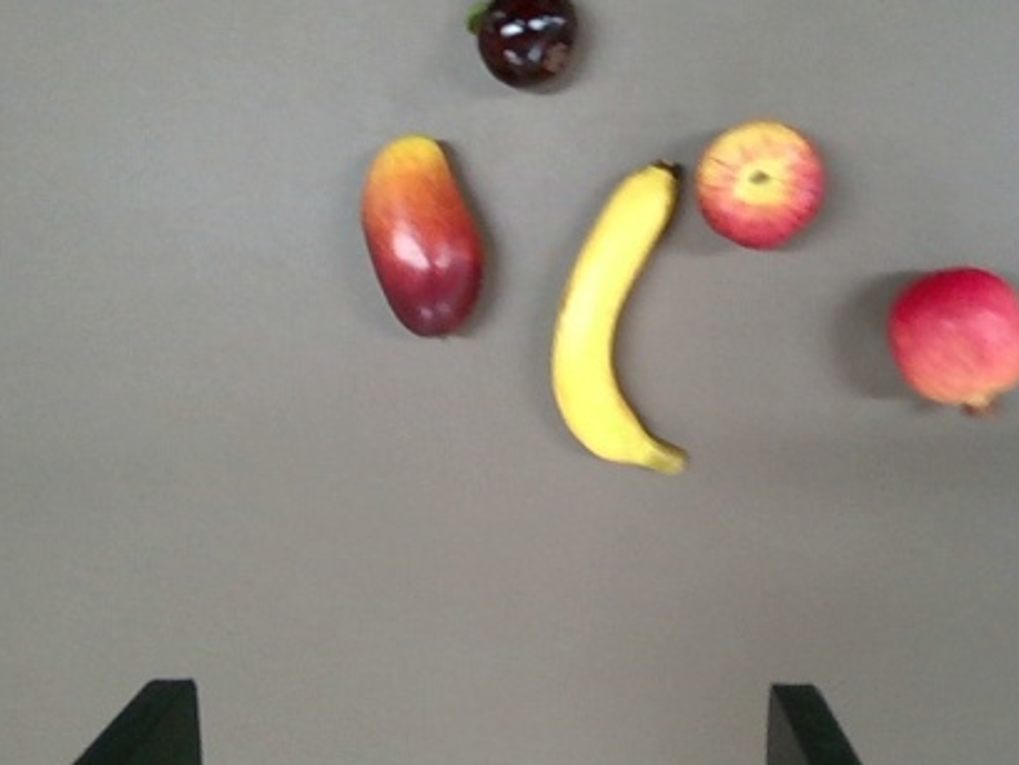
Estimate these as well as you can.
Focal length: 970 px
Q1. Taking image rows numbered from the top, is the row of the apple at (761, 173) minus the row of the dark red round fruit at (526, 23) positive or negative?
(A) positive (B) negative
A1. (A)

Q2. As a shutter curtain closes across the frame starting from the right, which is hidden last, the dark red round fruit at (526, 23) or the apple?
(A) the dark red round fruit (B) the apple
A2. (A)

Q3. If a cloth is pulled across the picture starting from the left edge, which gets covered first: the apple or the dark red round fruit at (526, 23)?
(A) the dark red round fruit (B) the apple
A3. (A)

